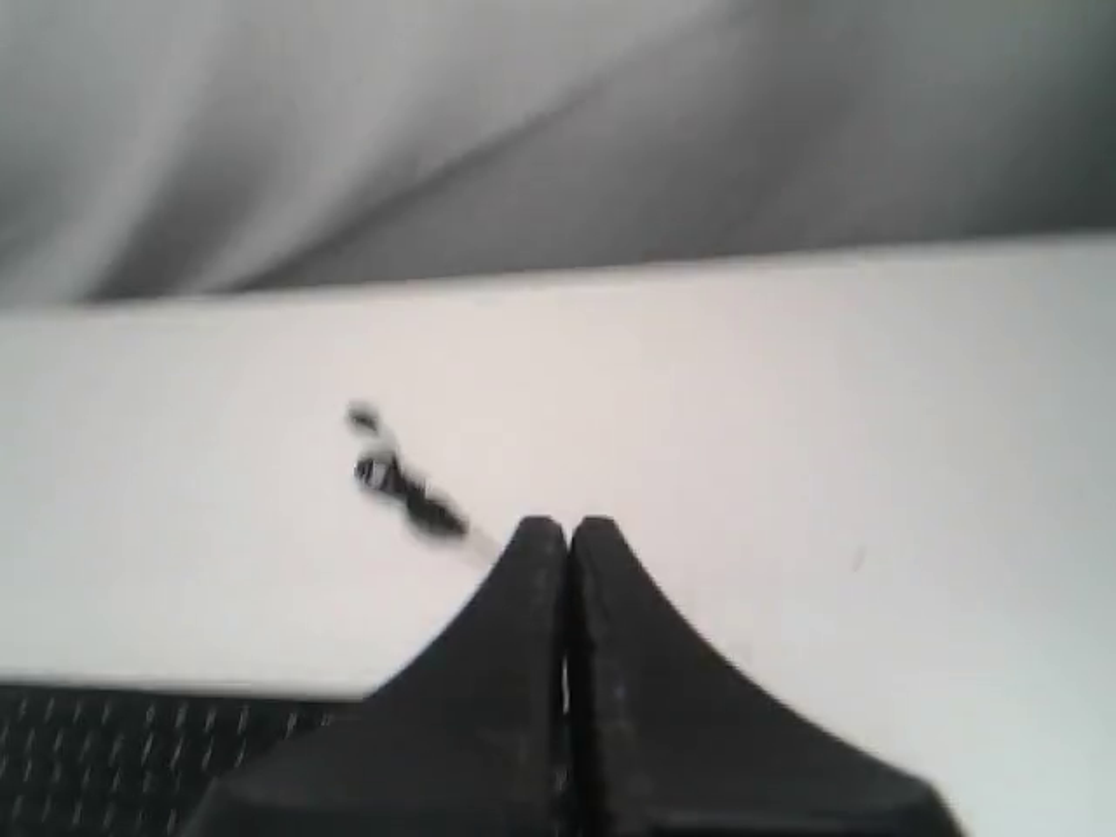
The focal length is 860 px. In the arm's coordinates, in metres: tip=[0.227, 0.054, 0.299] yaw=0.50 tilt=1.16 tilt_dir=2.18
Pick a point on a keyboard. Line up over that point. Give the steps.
Keyboard: at (98, 762)
Going straight down, the gripper lands: below the image
Offset right in the image ≈ -0.309 m
Offset up in the image ≈ 0.119 m
Image right, in the arm's axes = (cos(yaw), sin(yaw)) = (cos(0.50), sin(0.50)) = (0.878, 0.479)
Image up, in the arm's axes = (-sin(yaw), cos(yaw)) = (-0.479, 0.878)
Move = offset right × image right + offset up × image up = -0.309 × (0.878, 0.479) + 0.119 × (-0.479, 0.878) = (-0.328, -0.044) m
Target = tip + move = (0.227, 0.054) + (-0.328, -0.044) = (-0.101, 0.010) m
Distance to move = √((-0.328)² + (-0.044)²) = 0.331 m
Lined up before the move (within 0.02 m)? 0.331 ≥ 0.02, so no
